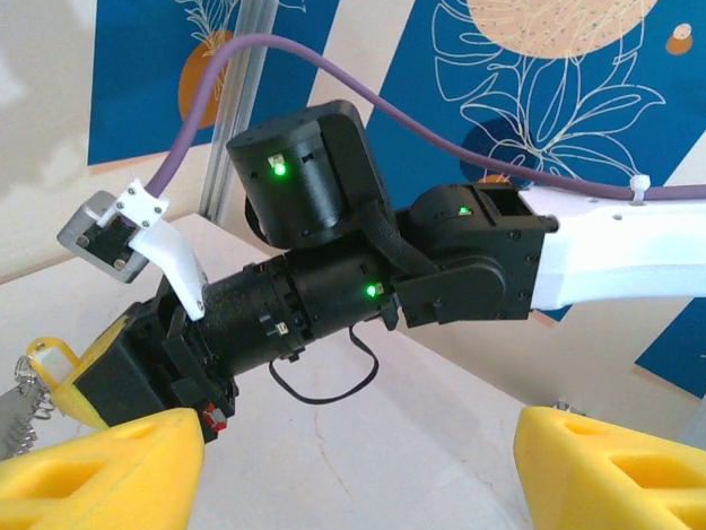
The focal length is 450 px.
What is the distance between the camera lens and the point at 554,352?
72.5 cm

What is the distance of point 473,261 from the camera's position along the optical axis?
223 mm

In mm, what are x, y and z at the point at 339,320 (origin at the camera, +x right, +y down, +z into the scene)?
(-8, 31, 251)

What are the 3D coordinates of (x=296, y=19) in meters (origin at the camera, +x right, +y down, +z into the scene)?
(-0.090, -0.389, 0.700)

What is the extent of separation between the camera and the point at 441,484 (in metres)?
0.520

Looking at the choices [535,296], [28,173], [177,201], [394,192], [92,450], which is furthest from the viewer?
[177,201]

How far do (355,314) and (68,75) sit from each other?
1.558 feet

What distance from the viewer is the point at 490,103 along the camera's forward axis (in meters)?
0.635

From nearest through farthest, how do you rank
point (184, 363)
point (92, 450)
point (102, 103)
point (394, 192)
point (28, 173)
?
point (92, 450), point (184, 363), point (28, 173), point (102, 103), point (394, 192)

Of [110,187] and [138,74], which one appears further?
[110,187]

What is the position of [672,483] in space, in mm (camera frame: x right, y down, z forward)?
(50, 34, 69)

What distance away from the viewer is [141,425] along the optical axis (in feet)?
0.274

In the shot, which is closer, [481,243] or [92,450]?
[92,450]

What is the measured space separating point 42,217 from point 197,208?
0.319 m

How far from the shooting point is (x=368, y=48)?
67.3 cm

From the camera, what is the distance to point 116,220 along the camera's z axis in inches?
8.18

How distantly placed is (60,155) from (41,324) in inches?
8.12

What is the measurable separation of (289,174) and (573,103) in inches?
21.01

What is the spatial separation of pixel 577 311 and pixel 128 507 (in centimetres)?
73.0

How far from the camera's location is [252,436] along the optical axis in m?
0.486

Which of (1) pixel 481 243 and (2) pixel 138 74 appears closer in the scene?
(1) pixel 481 243

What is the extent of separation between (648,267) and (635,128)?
1.443ft

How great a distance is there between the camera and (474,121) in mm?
651
